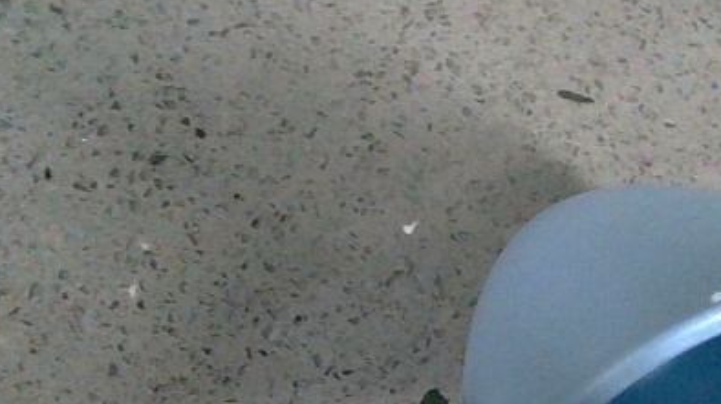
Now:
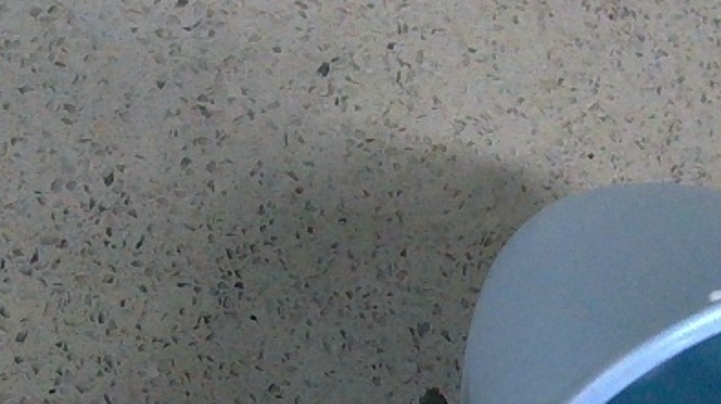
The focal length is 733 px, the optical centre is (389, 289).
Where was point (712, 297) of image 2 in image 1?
on the gripper
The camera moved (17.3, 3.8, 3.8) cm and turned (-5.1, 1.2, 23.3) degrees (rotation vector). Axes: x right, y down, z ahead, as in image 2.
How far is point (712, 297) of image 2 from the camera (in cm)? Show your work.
In image 1: it moves with the camera, so can't triangulate
Estimated depth: about 6.7 cm
